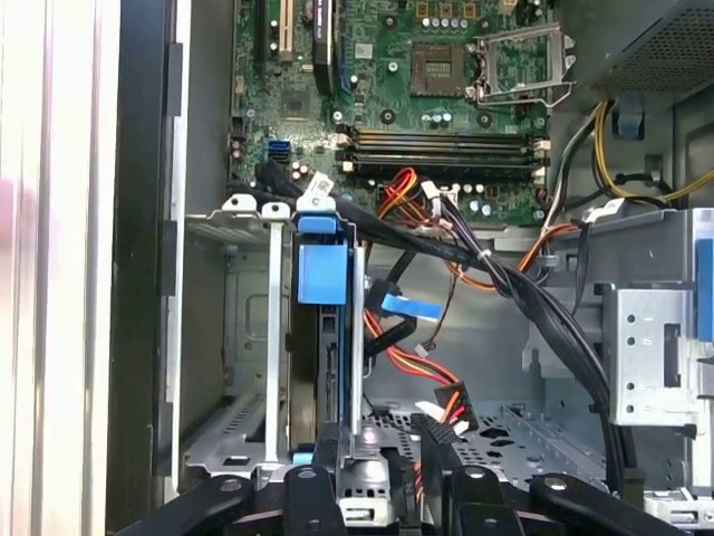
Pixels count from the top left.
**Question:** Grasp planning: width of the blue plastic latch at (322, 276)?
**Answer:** 22 mm

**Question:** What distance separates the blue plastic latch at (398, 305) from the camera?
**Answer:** 179 mm

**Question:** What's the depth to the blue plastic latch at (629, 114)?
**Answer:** 353 mm

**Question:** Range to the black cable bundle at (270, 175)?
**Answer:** 287 mm

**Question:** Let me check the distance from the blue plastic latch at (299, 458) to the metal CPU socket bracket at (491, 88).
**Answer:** 294 mm

